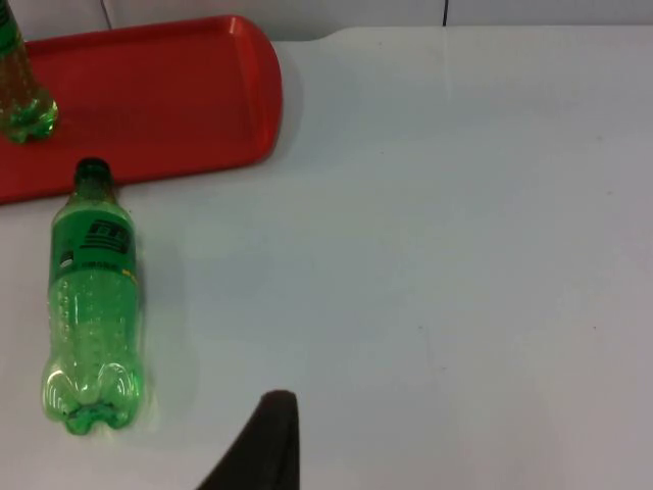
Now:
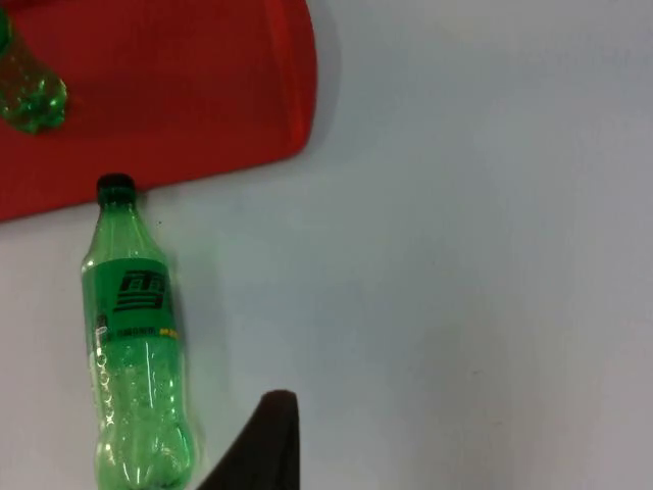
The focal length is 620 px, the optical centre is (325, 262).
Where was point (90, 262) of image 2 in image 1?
[61, 215]
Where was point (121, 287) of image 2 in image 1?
[90, 230]
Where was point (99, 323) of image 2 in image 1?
[65, 257]
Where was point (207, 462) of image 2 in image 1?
[154, 405]
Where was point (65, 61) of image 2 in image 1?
[60, 95]
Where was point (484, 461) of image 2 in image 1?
[429, 400]
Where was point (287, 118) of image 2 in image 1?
[255, 137]
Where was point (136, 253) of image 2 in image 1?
[106, 210]
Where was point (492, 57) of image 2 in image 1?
[432, 103]
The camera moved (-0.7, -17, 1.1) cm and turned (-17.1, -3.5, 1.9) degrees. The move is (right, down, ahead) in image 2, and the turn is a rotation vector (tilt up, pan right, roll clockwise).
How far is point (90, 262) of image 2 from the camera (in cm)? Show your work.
Match in image 1: (61, 215)
Lens distortion: small
Without the rotation = (61, 215) rotated by (17.1, 3.5, -1.9) degrees = (84, 31)
Parallax in y = 31 − 262 = -231 px
Pixels from centre = 31 − 262 = -231 px
Depth = (focal length × move down − pixels from centre × move ahead) ÷ parallax = (620 × (-17) − (-231) × 1.1) ÷ (-231) = (-10540 − (-254.1)) ÷ (-231) = -10285.9 ÷ (-231) = 44.5 cm
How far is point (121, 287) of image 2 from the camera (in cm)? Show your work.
Match in image 1: (90, 230)
Lens distortion: small
Without the rotation = (90, 230) rotated by (17.1, 3.5, -1.9) degrees = (116, 46)
Parallax in y = 46 − 287 = -241 px
Pixels from centre = 46 − 262 = -216 px
Depth = (focal length × move down − pixels from centre × move ahead) ÷ parallax = (620 × (-17) − (-216) × 1.1) ÷ (-241) = (-10540 − (-237.6)) ÷ (-241) = -10302.4 ÷ (-241) = 42.7 cm
